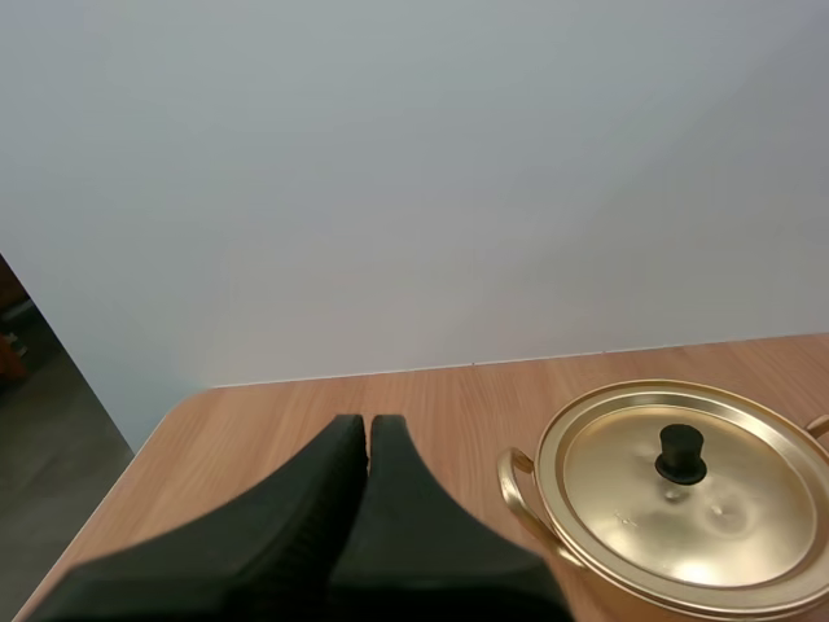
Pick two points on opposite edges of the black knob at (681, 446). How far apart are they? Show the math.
True size ≈ 3.3 cm
Edges: (681, 424), (681, 483)
Size in pixels = 483 - 424 = 59 px
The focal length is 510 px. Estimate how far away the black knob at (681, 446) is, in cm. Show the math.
Depth = focal length · true size / size in pixels = 510 · 3.3 / 59 = 28.5 cm
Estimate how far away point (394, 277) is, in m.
0.486
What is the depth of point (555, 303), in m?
0.500
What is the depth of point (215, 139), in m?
0.414
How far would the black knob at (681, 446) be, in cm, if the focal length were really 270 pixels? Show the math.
Depth = focal length · true size / size in pixels = 270 · 3.3 / 59 = 15.1 cm
